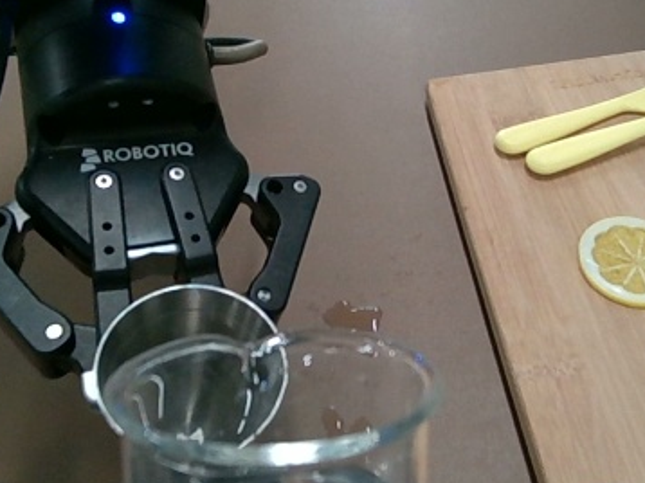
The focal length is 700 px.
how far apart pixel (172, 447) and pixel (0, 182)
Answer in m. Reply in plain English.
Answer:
I get 0.451 m.
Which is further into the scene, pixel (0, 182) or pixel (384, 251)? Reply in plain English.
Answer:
Pixel (0, 182), I'd say.
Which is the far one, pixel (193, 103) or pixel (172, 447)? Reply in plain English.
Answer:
Pixel (193, 103), by depth.
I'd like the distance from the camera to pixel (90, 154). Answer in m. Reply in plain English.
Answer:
Estimated at 0.248 m.
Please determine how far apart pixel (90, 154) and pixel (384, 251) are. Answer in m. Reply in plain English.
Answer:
Estimated: 0.212 m.
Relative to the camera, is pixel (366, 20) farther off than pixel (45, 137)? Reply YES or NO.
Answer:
YES
